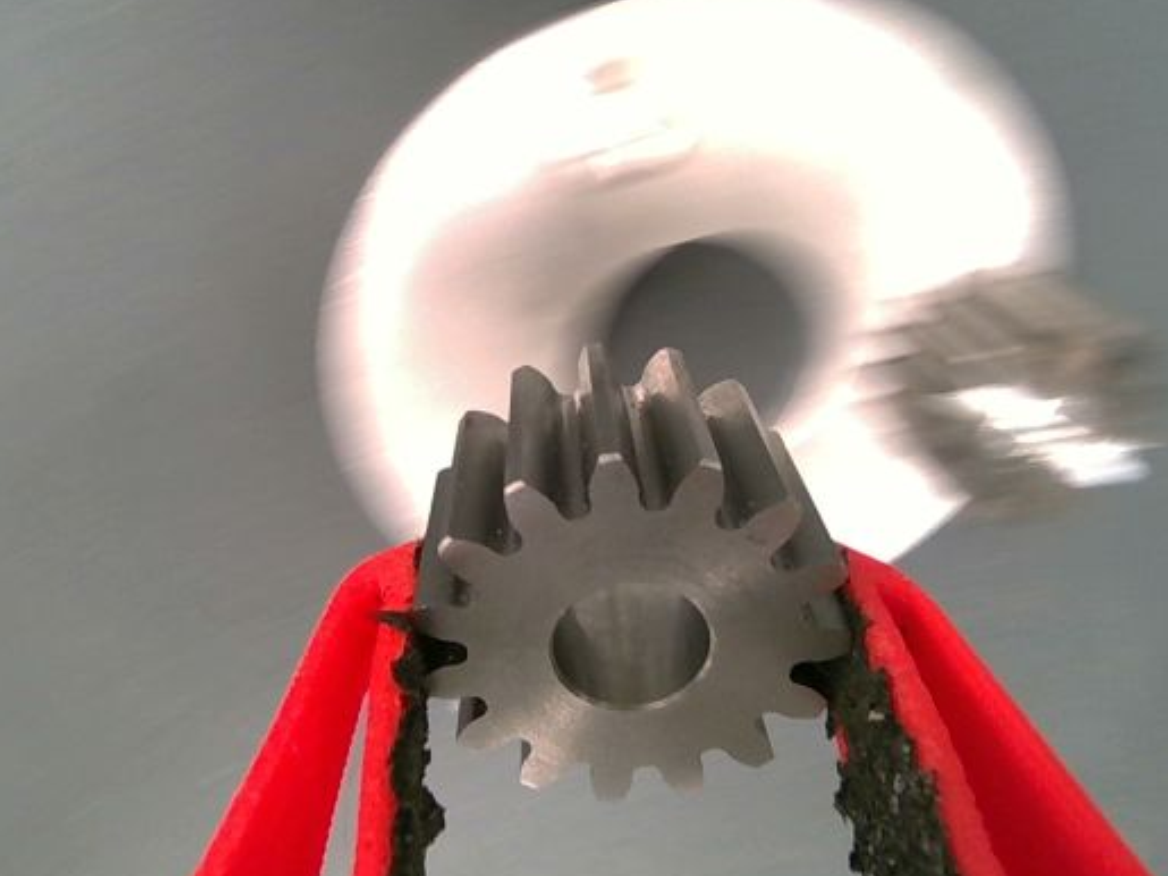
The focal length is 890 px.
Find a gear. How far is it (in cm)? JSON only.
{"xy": [636, 573], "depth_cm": 8.0}
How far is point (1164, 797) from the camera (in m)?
0.27
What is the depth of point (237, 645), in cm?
20.1
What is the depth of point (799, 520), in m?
0.08
